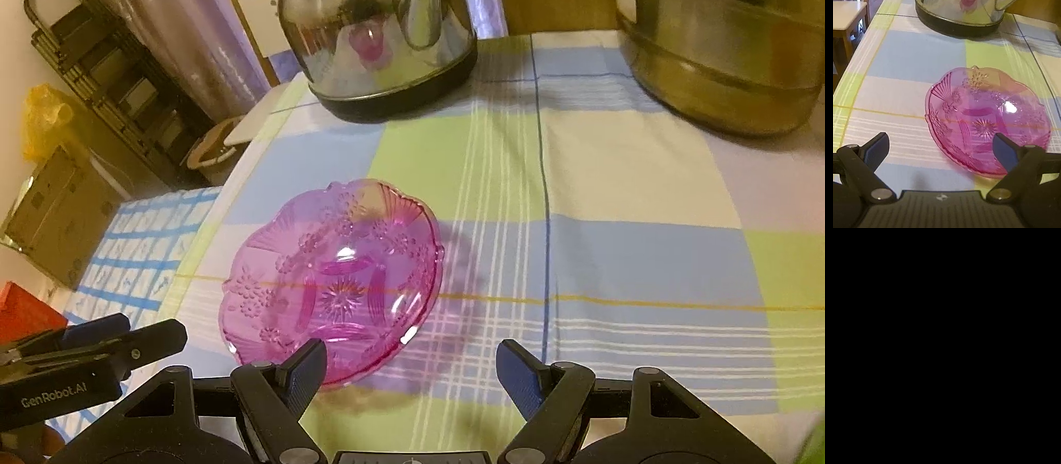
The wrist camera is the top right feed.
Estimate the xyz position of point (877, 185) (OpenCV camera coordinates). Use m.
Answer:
(-0.024, 0.026, 0.067)

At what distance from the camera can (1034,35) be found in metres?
0.510

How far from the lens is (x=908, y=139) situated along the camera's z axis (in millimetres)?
272

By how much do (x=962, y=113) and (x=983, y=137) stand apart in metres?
0.049

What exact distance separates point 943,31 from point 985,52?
0.104m

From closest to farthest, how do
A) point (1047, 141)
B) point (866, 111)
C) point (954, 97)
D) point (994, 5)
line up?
point (1047, 141) → point (866, 111) → point (954, 97) → point (994, 5)

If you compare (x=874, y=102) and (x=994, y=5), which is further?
(x=994, y=5)

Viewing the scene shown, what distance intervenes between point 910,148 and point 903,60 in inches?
7.07

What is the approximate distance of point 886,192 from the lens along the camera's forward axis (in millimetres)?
63

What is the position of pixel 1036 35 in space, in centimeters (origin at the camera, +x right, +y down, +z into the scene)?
(25.9, -21.9, 51.1)

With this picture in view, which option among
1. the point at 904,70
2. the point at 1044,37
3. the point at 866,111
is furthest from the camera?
the point at 1044,37

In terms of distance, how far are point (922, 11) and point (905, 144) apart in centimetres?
31.3

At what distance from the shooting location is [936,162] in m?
0.260

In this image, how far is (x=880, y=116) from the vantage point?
0.286m

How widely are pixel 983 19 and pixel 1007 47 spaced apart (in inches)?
3.57

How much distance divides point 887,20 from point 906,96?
0.819ft

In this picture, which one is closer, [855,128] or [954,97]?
[855,128]

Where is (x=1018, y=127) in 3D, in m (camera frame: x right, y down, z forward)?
(0.109, 0.022, 0.299)

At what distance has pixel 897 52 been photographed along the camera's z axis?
0.374 meters

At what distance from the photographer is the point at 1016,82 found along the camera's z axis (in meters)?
0.320

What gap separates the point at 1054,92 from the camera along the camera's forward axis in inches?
14.90

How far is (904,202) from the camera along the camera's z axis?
0.192 feet

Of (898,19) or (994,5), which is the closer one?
(994,5)
